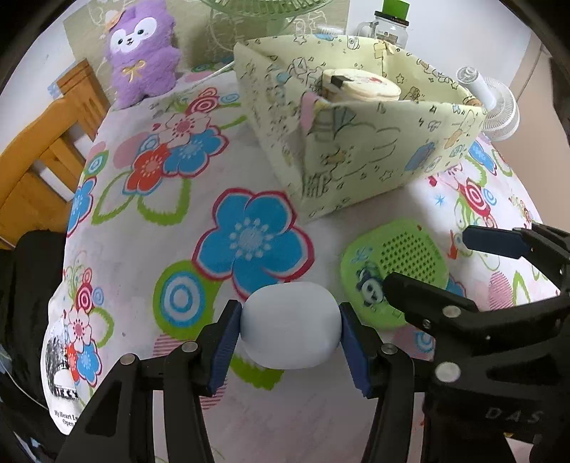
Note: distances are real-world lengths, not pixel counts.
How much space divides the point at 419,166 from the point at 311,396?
0.191 metres

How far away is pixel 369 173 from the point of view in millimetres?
127

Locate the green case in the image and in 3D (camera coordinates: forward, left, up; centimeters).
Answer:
(409, 252), at (14.7, -9.3, -0.3)

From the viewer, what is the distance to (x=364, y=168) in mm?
120

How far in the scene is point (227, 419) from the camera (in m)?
0.109

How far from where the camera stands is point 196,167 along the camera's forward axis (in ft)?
0.607

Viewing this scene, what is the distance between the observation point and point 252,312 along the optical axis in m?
0.109

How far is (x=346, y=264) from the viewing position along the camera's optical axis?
0.473 ft

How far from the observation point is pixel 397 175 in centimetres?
14.6

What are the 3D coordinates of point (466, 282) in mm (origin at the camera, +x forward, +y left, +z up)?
(146, -161, -31)

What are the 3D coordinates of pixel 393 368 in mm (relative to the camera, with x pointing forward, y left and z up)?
(61, -37, -41)

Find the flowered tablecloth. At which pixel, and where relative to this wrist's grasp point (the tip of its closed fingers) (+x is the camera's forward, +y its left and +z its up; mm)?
[150, 228], offset (29, 117, 52)

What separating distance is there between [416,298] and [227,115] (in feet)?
0.859

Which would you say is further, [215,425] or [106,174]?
[106,174]

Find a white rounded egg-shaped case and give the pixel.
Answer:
(289, 333)

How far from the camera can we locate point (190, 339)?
12.9 cm

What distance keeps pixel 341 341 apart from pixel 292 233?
0.084 metres

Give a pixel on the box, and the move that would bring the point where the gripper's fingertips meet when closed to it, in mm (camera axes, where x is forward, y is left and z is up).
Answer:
(356, 160), offset (-20, -39, 84)

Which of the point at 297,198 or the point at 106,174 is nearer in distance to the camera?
the point at 297,198

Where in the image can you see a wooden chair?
[39, 150]

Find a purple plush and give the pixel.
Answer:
(143, 53)

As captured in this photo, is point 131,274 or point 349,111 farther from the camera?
point 131,274

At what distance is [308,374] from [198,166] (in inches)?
7.74
